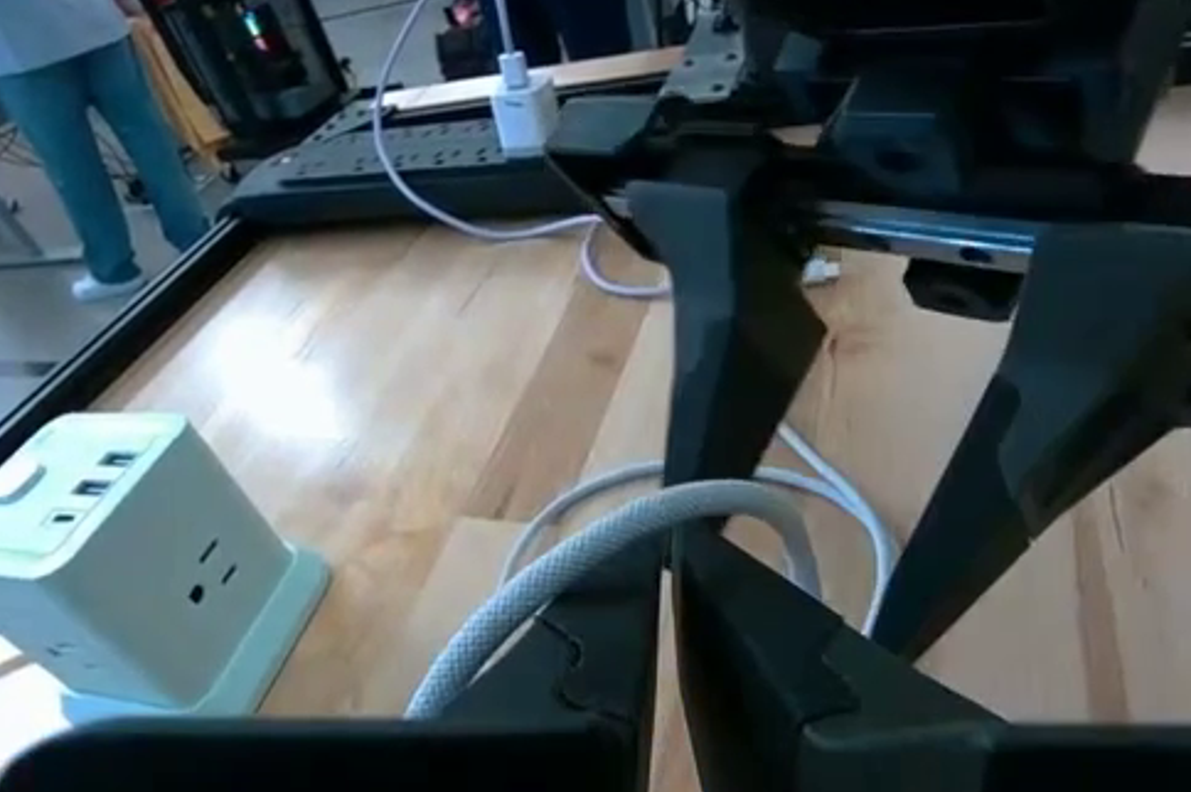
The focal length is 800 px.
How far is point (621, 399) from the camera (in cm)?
34.4
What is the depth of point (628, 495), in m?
0.300
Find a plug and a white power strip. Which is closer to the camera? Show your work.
Plug: pixel (522, 97), depth ≈ 44.5 cm
White power strip: pixel (111, 554), depth ≈ 22.8 cm
Compare the depths: 22.8 < 44.5
Closer to the camera: white power strip
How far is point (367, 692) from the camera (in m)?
0.263
